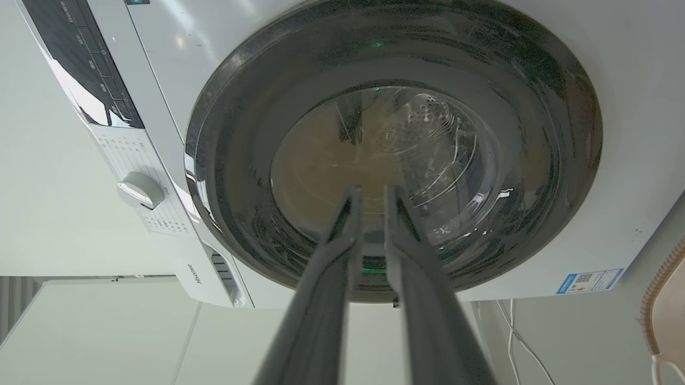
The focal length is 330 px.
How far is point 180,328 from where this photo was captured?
1526 millimetres

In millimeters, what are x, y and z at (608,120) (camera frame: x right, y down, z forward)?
(322, -87, 363)

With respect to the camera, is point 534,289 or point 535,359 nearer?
point 534,289

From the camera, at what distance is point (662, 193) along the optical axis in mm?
442

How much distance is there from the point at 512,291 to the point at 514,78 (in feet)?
1.403

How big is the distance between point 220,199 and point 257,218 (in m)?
0.055

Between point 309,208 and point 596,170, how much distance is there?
0.387 m

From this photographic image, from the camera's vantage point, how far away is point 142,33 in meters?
0.342

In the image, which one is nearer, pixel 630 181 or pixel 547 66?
pixel 547 66

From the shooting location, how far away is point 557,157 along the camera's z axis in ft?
1.189

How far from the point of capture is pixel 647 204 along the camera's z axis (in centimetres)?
45.5

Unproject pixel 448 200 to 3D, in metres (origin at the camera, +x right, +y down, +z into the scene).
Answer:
(0.164, 0.012, 0.497)

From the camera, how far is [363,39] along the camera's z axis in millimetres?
289

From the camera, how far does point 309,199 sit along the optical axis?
48.2 cm

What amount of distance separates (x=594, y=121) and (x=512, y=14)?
16.7 centimetres

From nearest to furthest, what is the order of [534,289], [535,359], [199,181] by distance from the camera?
1. [199,181]
2. [534,289]
3. [535,359]

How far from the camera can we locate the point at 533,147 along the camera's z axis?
361 mm

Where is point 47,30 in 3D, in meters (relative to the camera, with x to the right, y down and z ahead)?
(-0.336, -0.185, 0.375)

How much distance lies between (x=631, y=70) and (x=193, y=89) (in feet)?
1.610

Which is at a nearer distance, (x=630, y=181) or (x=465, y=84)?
(x=465, y=84)

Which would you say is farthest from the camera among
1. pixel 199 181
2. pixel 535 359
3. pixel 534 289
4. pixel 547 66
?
pixel 535 359

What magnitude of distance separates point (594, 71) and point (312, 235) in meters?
0.423

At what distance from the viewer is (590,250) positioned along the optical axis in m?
0.515
